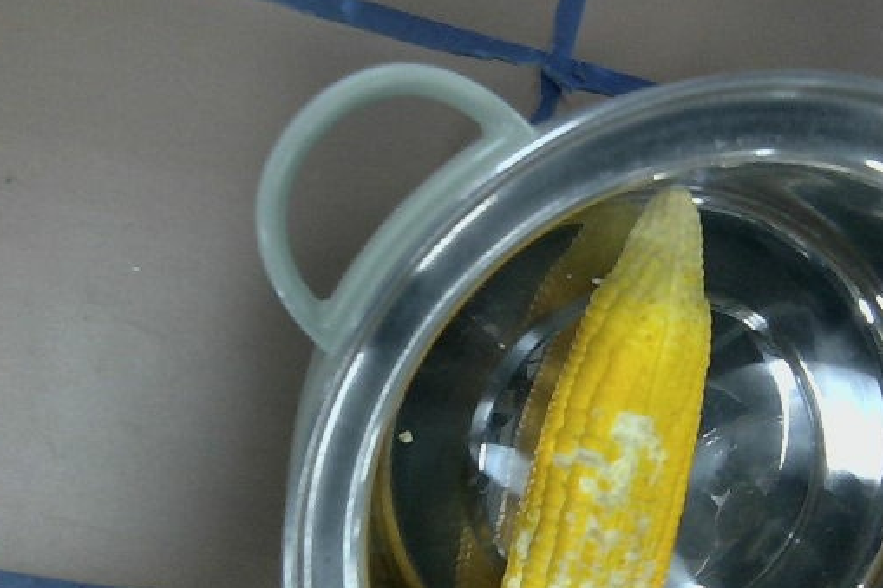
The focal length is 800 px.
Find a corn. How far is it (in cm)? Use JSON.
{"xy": [597, 524], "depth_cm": 23.4}
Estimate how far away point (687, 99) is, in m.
0.182
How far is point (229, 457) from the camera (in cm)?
31.5
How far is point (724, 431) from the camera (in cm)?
29.9
